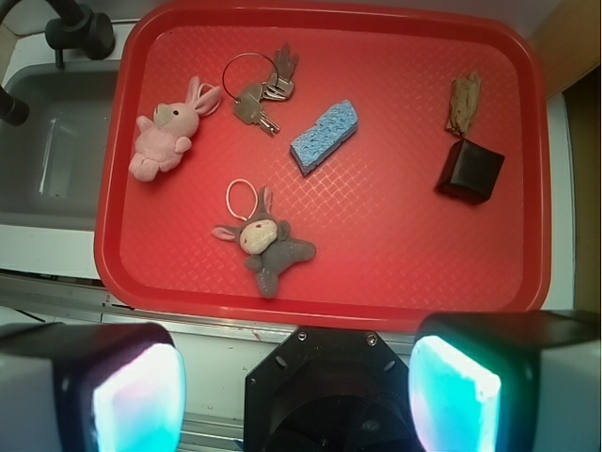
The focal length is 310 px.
Input: What's the blue sponge's width?
Output: roughly 1.2 inches
Input: Which is nearest the camera out of the sink and the grey plush animal?
Output: the grey plush animal
Input: How far is the sink located at column 47, row 160 from the pink bunny located at column 167, row 132?
Output: roughly 6.4 inches
Input: I need the width of the brown scrap.
Output: roughly 1.0 inches
Input: What's the 3D distance the black block located at column 467, row 172 to the grey plush animal located at column 268, row 245?
Output: roughly 7.5 inches
